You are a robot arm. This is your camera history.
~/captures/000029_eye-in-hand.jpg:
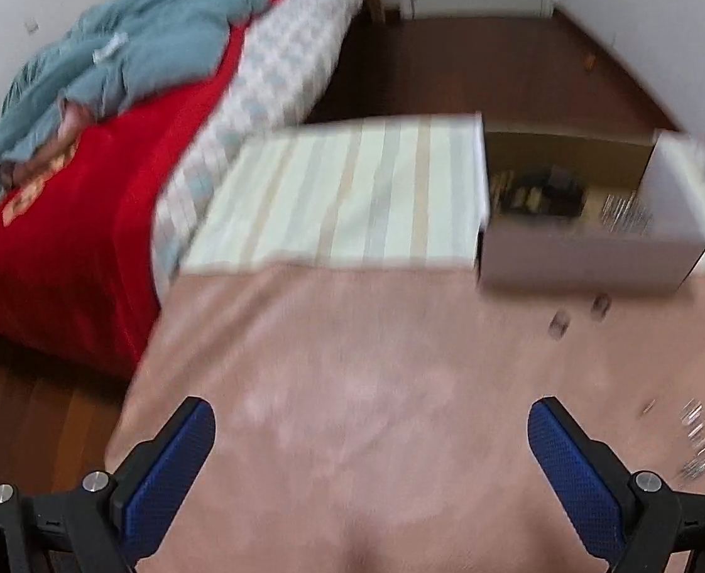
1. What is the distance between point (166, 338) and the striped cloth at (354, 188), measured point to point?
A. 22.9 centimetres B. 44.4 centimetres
A.
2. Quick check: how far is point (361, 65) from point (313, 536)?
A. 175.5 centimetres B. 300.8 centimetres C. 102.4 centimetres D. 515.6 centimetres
A.
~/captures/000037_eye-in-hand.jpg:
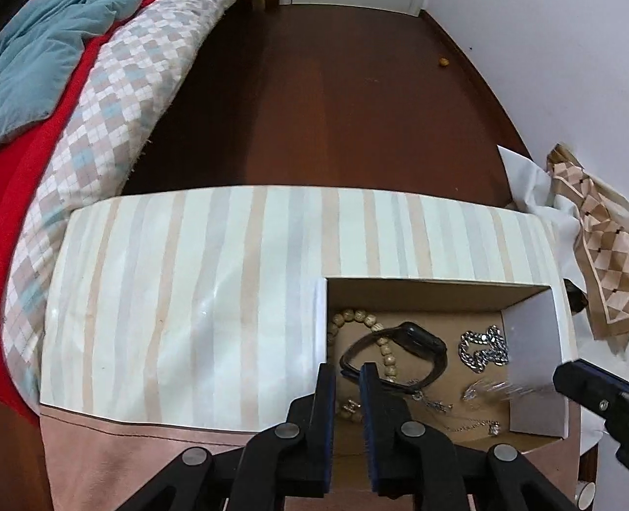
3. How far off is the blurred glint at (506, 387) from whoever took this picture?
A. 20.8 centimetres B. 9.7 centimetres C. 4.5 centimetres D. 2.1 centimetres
A.
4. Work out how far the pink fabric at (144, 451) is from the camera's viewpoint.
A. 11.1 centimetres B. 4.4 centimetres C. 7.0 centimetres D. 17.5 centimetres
D.
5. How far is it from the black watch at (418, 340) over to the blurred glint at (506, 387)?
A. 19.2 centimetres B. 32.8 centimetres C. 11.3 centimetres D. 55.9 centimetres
C.
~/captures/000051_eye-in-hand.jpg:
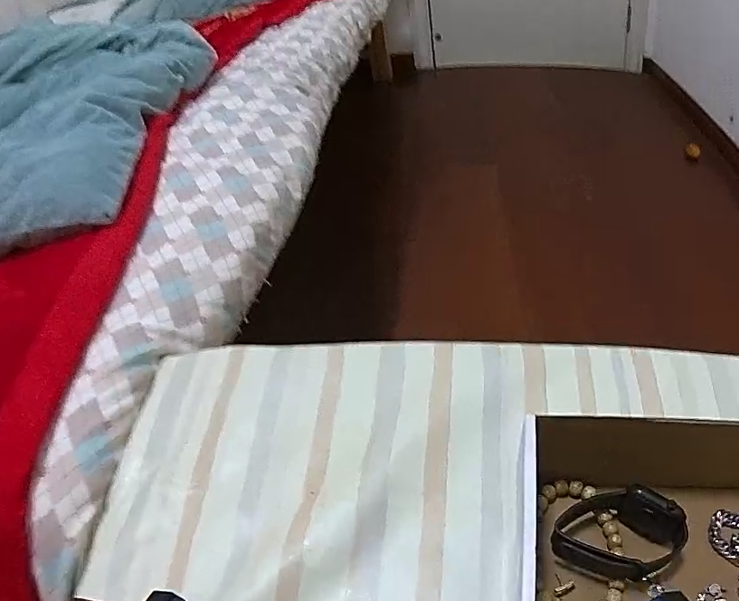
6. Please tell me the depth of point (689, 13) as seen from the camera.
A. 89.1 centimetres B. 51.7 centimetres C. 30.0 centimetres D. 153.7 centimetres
D.
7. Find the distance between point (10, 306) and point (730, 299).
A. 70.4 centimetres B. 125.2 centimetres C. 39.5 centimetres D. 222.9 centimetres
B.
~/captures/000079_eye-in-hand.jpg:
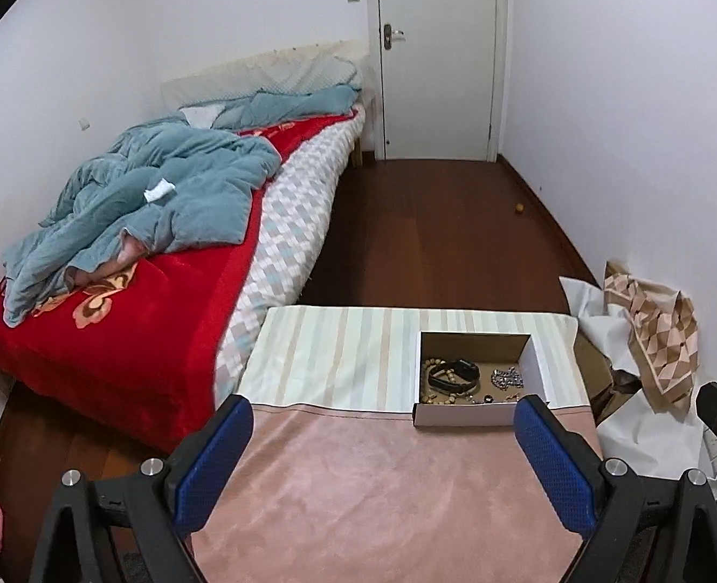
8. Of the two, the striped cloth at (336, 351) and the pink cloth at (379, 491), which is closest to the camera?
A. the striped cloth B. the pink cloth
B.
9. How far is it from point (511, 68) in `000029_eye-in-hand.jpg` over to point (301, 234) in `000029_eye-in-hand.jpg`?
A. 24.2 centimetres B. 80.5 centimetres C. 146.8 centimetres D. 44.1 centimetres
C.
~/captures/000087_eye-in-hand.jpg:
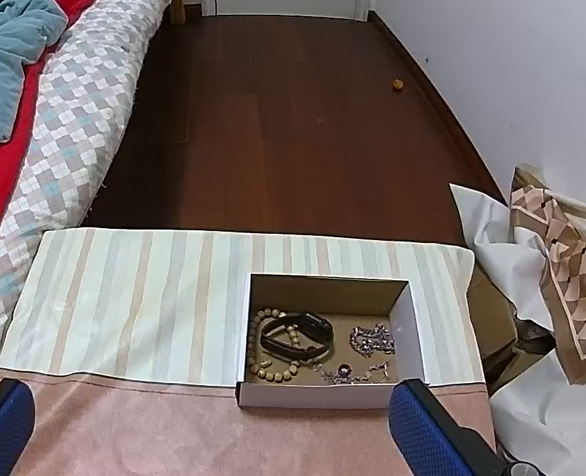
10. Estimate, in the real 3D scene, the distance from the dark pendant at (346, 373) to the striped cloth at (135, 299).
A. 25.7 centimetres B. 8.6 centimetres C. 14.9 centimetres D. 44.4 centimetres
A.
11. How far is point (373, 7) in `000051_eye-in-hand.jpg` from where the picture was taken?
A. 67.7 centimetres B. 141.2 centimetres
B.
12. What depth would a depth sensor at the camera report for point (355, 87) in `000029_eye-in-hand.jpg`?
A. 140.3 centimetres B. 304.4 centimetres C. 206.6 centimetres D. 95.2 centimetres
A.
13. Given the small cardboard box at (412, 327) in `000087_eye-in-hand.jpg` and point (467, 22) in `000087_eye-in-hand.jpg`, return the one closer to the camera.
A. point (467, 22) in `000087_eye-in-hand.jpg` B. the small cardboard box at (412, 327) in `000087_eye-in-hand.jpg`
B.
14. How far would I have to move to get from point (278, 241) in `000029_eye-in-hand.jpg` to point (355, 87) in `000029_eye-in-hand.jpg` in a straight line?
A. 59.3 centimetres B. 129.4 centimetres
B.
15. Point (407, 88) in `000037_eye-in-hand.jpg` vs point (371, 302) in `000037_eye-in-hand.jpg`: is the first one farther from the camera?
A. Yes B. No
A.
